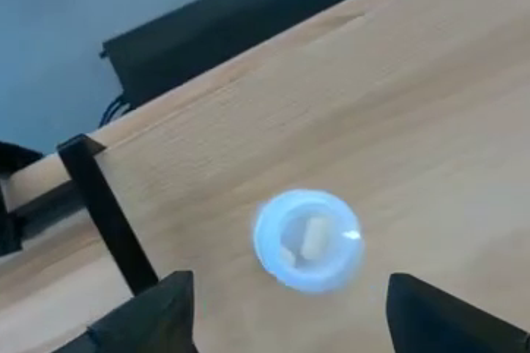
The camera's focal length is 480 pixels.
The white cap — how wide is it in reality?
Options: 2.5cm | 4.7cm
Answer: 4.7cm
